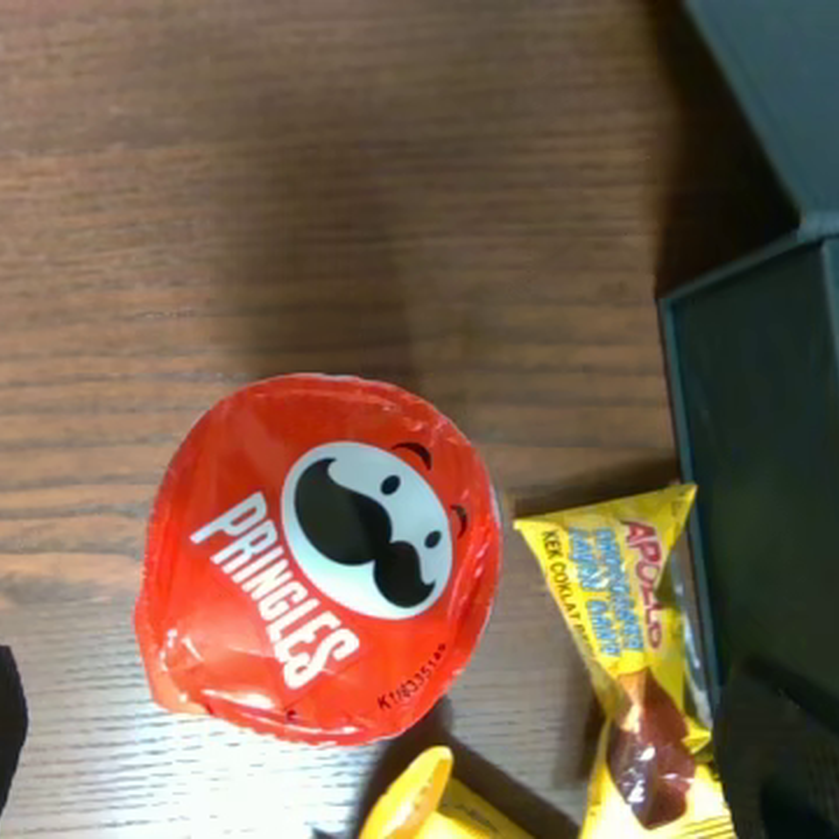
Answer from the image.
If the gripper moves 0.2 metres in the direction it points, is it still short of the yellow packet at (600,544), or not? No
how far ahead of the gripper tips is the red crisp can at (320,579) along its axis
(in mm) 42 millimetres
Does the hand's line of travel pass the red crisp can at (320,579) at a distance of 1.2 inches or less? Yes
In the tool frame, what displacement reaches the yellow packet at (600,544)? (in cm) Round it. Right 7 centimetres, down 6 centimetres, forward 11 centimetres
